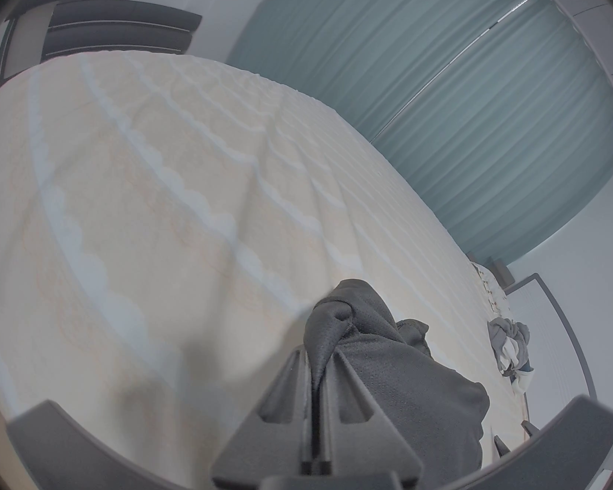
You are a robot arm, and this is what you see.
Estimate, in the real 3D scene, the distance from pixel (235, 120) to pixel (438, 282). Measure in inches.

Straight line: 18.2 in.

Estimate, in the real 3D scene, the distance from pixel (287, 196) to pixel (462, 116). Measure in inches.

Straight line: 64.4 in.

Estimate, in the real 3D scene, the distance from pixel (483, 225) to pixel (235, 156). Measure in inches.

Straight line: 75.4 in.

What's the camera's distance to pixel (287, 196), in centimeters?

I'd estimate 18.6 cm.

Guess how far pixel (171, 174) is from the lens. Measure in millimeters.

Roughly 117 mm from the viewpoint.

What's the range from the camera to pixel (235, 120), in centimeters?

About 21.3 cm from the camera.

